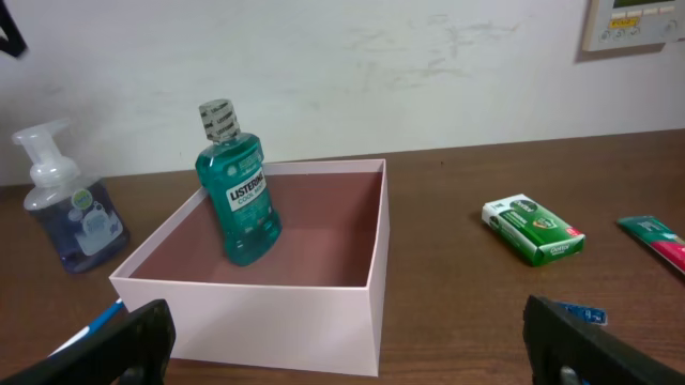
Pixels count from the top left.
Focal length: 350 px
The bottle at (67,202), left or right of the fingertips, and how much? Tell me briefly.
Maybe 31.1 cm to the left.
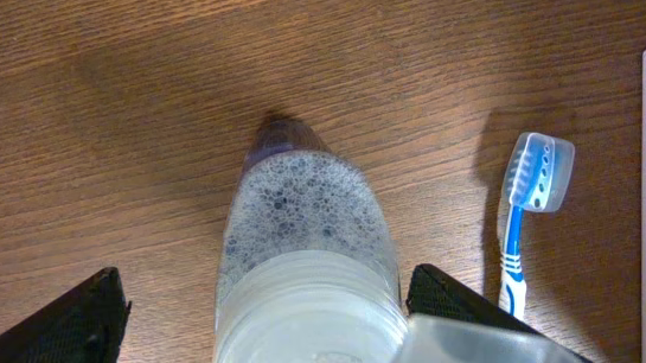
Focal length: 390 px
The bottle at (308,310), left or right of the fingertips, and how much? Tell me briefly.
Maybe 0.8 cm to the right.
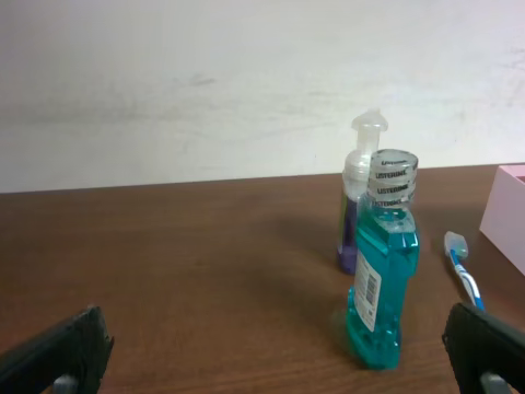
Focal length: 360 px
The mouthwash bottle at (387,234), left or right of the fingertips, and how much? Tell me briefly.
Maybe 7.4 cm to the right.
